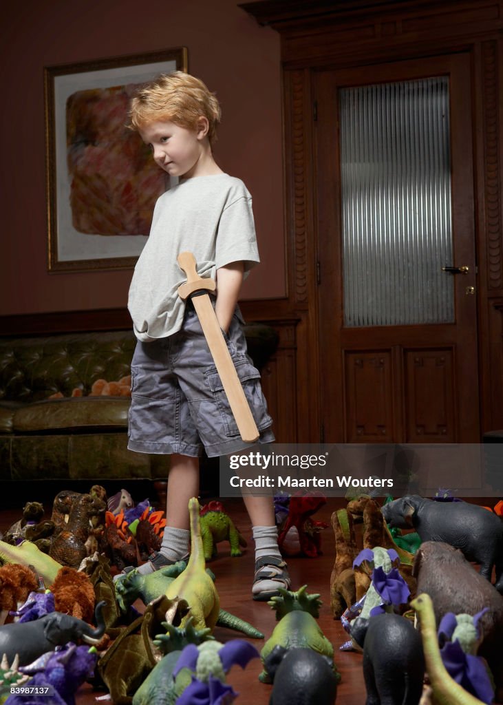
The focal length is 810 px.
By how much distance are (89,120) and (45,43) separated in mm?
612

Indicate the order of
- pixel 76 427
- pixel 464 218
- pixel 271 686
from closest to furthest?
pixel 271 686 → pixel 76 427 → pixel 464 218

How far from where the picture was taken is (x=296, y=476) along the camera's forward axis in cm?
424

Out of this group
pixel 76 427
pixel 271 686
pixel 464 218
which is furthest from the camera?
pixel 464 218

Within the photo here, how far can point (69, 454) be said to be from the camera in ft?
11.5

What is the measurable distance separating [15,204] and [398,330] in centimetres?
242

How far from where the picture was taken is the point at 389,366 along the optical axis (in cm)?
419

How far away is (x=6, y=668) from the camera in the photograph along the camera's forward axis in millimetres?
914

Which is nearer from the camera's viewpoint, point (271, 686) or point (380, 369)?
point (271, 686)

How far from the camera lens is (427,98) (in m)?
4.19

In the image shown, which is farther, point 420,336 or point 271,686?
point 420,336

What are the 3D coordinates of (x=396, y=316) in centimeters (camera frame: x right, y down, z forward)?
(76, -19, 424)

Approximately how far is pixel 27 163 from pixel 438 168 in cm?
242

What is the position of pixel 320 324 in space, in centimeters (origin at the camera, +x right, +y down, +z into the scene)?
(37, -15, 432)

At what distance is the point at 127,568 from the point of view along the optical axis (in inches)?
71.9

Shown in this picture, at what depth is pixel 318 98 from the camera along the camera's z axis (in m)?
4.33

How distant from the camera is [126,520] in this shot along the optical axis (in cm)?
222

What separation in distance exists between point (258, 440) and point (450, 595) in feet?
2.60

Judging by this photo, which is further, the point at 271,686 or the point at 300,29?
the point at 300,29

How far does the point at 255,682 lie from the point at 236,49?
3.96 metres

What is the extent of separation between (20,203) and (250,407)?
351 cm

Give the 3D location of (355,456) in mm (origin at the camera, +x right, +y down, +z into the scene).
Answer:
(534, 532, 4164)

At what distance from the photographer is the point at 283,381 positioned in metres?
4.35
